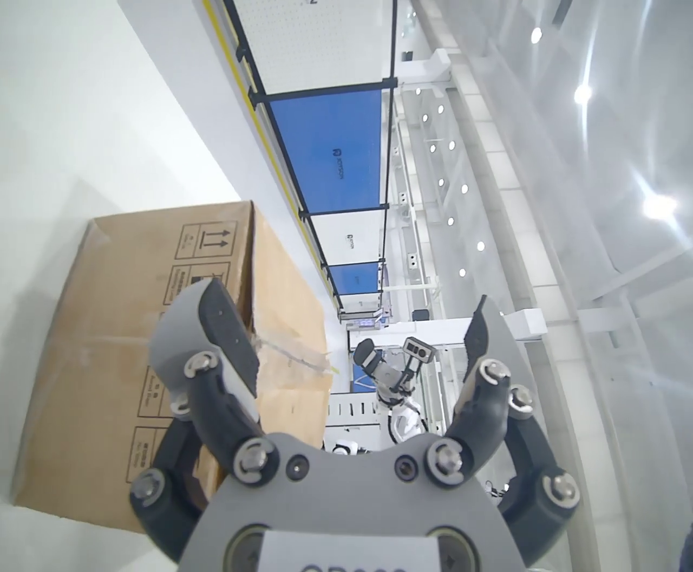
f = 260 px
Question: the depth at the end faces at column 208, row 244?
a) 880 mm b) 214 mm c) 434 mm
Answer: b) 214 mm

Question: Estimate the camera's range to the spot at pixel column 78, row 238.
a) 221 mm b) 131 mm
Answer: a) 221 mm

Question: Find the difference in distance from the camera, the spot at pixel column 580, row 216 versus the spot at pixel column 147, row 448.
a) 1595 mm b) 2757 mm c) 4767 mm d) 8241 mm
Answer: c) 4767 mm

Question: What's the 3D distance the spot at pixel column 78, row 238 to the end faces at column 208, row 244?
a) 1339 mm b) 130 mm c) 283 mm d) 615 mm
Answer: b) 130 mm

